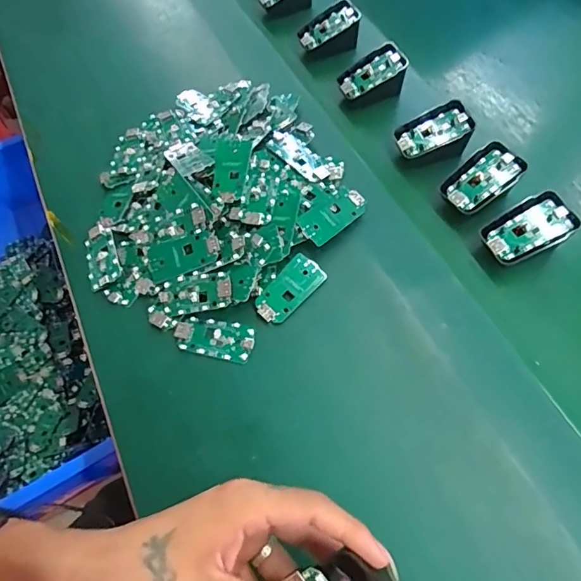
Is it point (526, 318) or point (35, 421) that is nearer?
point (526, 318)

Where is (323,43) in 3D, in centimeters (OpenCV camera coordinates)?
(3.8, -28.1, 53.5)

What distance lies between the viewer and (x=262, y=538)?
0.262 m

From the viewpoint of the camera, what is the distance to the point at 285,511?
0.762 feet

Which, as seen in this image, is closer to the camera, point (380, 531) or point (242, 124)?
point (380, 531)

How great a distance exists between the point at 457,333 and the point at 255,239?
0.179 metres

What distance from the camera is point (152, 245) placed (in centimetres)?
40.7

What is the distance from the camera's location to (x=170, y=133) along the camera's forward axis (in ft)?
1.549

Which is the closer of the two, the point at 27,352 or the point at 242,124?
the point at 242,124

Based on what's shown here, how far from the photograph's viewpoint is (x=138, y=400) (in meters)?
0.358

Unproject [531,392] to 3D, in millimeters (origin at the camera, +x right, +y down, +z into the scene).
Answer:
(177, 74, 344)

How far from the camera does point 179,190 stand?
0.409 meters

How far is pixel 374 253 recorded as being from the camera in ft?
1.302

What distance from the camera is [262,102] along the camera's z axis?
1.559ft

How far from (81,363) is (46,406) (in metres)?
0.080

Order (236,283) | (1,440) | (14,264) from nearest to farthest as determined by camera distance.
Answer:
(236,283) < (1,440) < (14,264)

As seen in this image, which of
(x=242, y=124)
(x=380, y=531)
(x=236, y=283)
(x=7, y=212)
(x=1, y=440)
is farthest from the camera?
(x=7, y=212)

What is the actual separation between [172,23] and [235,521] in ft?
1.936

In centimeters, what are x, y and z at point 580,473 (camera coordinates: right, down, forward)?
(19.6, 12.3, 31.7)

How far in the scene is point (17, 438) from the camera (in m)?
0.695

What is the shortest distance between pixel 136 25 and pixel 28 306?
49.0 centimetres

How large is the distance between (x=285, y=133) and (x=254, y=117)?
0.142 feet

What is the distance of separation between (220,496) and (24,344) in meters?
0.653
